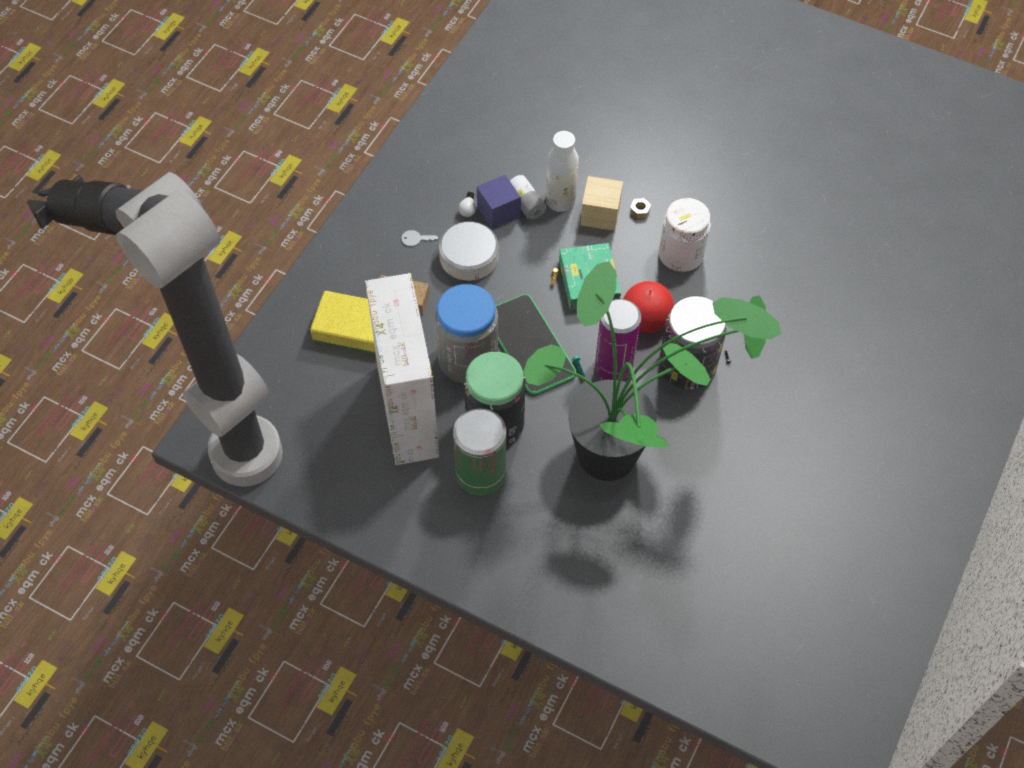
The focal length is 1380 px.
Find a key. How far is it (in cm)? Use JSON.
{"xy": [415, 238], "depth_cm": 201.5}
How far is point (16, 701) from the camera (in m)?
2.386
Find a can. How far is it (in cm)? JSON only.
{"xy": [624, 339], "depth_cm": 179.6}
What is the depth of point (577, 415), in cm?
175.3
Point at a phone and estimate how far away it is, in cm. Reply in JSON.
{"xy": [527, 337], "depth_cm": 192.2}
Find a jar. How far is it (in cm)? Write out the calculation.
Location: (464, 328)
Edge pixels: (466, 284), (466, 372)
Size in the image = 372 - 284 = 88 px
True size ≈ 12.0 cm
Distance from the camera = focal length × true size / size in the image = 1380 × 12.0 / 88 = 188.2 cm
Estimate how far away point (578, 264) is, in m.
1.962
